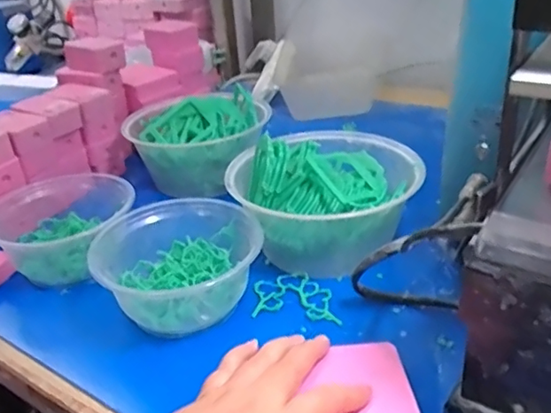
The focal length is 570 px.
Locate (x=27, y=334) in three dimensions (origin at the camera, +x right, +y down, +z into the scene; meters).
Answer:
(-0.211, 0.109, 0.469)

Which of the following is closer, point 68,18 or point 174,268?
point 174,268

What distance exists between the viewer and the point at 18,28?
1.062 metres

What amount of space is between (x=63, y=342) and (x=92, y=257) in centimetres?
8.6

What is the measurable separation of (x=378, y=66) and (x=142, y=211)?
54.5 centimetres

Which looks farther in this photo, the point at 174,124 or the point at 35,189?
the point at 174,124

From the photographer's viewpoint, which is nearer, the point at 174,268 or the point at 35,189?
the point at 174,268

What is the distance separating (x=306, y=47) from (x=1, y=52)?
2.057 feet

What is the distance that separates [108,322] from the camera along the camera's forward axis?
462 mm

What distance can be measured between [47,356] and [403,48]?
26.77 inches

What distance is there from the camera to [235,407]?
31.1cm

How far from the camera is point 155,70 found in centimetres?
76.7

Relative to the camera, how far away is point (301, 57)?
3.201 feet

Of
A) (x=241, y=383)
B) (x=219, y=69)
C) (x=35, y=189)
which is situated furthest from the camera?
(x=219, y=69)

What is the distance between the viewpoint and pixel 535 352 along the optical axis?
1.017 ft

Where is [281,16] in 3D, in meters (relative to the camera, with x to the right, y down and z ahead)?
(0.009, -0.326, 0.968)

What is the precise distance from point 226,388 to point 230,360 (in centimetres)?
3.2

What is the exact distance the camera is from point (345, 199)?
45.0 centimetres

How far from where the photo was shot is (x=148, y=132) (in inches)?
24.99

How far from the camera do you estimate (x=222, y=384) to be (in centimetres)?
33.9

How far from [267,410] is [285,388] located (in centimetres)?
2.2

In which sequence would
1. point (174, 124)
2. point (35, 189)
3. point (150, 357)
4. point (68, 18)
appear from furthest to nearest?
point (68, 18) > point (174, 124) > point (35, 189) > point (150, 357)

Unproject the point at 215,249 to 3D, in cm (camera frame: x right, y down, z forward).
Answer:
(-5.1, 3.6, 47.8)
